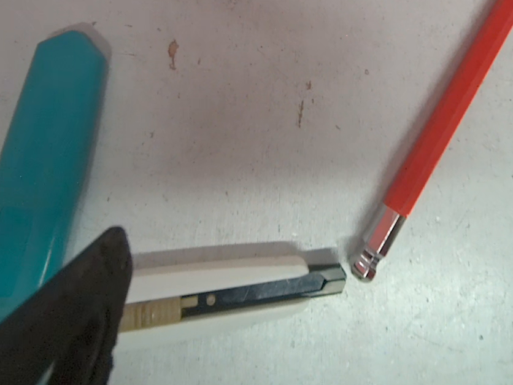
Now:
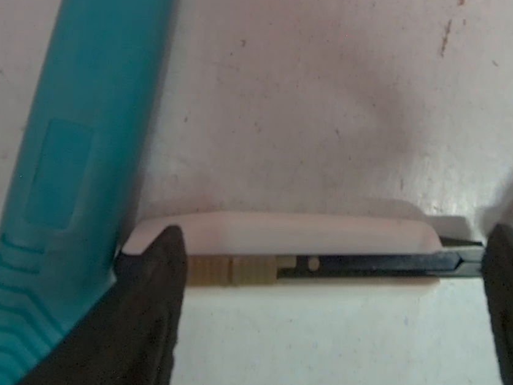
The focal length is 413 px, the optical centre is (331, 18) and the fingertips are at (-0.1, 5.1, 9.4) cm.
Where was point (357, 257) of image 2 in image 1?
[244, 289]
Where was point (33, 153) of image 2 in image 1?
out of view
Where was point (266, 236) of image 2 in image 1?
[174, 282]
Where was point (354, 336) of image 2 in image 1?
[252, 364]
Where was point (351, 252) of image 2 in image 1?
[240, 285]
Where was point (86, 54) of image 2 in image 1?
[30, 155]
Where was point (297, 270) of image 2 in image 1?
[198, 307]
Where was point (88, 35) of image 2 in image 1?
[32, 141]
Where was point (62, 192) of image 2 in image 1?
[8, 266]
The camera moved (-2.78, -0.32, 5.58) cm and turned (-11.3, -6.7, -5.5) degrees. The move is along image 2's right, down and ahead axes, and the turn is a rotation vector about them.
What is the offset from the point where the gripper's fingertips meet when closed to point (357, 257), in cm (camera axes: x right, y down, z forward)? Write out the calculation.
Same point in image 1: (244, 289)
Lens distortion: small
Corrected for the turn = (244, 289) rotated by (11.3, 6.7, 5.5) degrees = (281, 175)
Parallax in y = 175 − 257 = -82 px
Pixels from centre = 175 − 18 = 157 px
Depth = (focal length × move down − pixels from centre × move ahead) ÷ parallax = (413 × (-0.32) − 157 × 5.58) ÷ (-82) = (-132.16 − 876.06) ÷ (-82) = -1008.22 ÷ (-82) = 12.3 cm
Right of the camera ≈ 0.8 cm
Down from the camera ≈ 6.7 cm
From the fingertips = (right, down, depth) − fingertips = (0.8, 6.7, 12.3) − (-0.1, 5.1, 9.4) = (0.9, 1.6, 2.9) cm
Between the fingers? no
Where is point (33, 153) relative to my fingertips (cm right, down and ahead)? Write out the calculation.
Same point in image 1: out of view, so can't triangulate
Estimated depth ≈ 10.2 cm
Right of the camera ≈ -7.4 cm
Down from the camera ≈ 3.1 cm
From the fingertips = (right, down, depth) − fingertips = (-7.4, 3.1, 10.2) − (-0.1, 5.1, 9.4) = (-7.3, -2.0, 0.8) cm
Between the fingers? no
